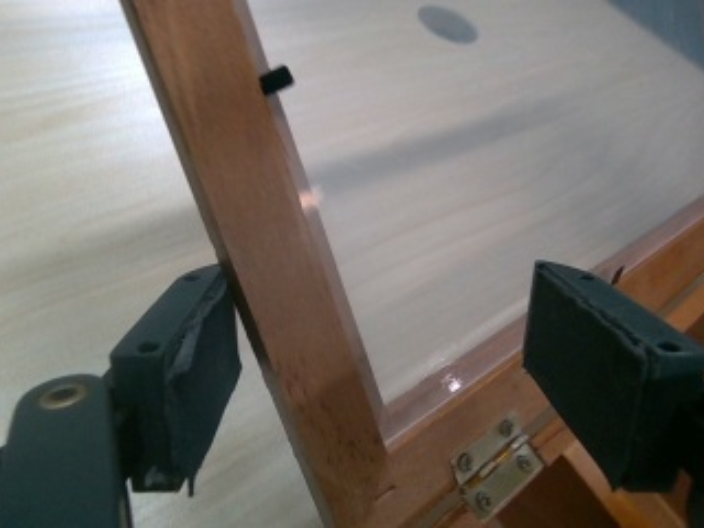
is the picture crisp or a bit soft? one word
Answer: soft
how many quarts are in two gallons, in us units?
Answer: 8 quarts
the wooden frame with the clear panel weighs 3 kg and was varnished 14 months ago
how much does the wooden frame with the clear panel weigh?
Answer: 3 kg
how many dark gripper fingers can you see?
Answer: two
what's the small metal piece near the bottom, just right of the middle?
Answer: a hinge
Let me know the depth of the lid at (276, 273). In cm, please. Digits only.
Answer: 8.5
